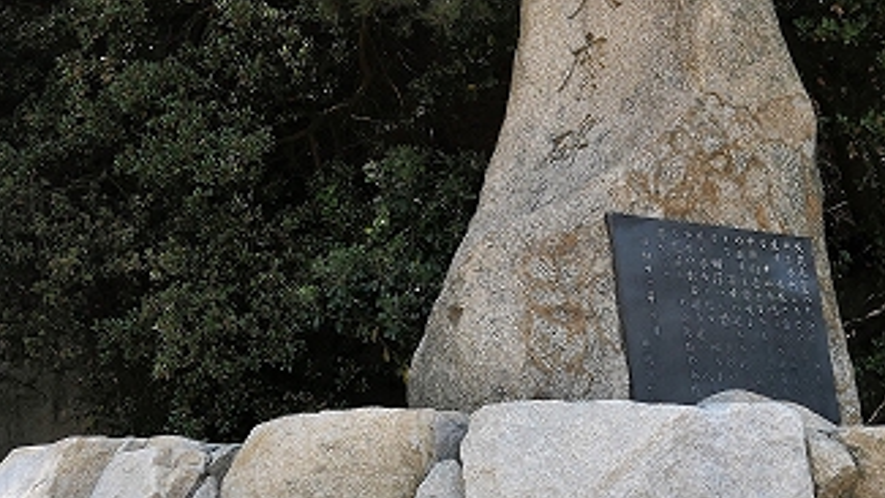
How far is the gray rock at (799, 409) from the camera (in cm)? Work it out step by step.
Edge pixels: (703, 399), (838, 427)
Physical size ≈ 38.8 cm
Size in the image = sqrt((838 - 703)^2 + (427 - 399)^2) = 138 px
Focal length ≈ 1400 px
Depth = focal length * physical size / size in the image = 1400 * 38.8 / 138 = 393.6 cm
